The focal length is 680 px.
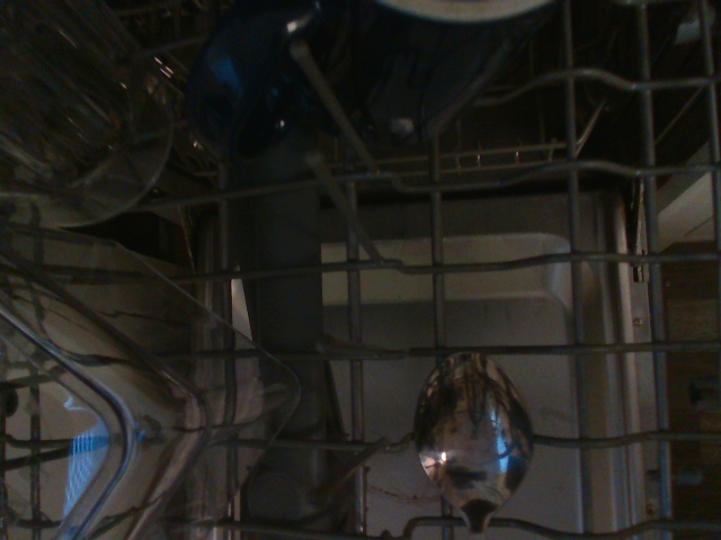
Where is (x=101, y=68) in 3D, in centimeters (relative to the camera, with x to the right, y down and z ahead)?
(-7.9, -5.9, 20.9)

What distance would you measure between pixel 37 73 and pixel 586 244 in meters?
0.45

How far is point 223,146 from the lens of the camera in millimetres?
163

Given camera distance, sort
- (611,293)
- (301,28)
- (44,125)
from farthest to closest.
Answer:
(611,293) → (44,125) → (301,28)

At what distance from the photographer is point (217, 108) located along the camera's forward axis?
15.4cm

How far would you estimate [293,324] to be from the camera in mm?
237

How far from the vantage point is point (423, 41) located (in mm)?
143

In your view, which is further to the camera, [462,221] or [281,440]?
[462,221]

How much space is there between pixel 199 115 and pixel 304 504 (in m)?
0.13

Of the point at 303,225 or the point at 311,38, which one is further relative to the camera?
the point at 303,225

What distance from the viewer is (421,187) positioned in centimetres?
24.0

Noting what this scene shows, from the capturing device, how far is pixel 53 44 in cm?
19.5

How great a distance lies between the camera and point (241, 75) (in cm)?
14.8

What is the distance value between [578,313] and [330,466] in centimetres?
9.8

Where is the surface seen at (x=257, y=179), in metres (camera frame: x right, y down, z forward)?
(-0.036, -0.029, 0.232)

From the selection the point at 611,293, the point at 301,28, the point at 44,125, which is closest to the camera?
the point at 301,28

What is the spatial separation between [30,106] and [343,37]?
0.337 feet

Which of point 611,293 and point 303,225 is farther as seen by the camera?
point 611,293

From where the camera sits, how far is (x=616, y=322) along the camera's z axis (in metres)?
0.53

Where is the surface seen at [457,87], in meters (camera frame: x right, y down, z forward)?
(0.024, -0.044, 0.172)

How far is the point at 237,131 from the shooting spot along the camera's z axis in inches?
6.22

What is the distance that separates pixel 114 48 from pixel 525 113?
0.38m
